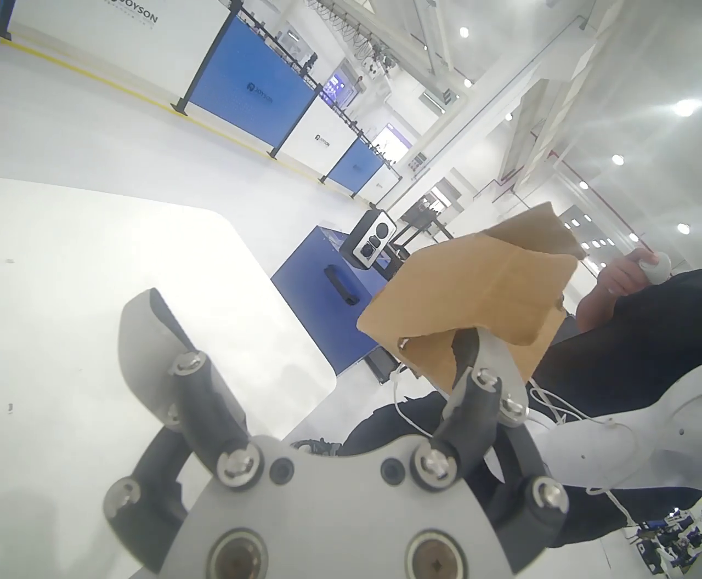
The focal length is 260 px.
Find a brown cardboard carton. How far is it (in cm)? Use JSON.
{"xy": [503, 278], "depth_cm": 11.3}
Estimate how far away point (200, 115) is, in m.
2.851
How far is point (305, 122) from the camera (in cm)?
370.8
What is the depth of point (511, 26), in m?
4.005
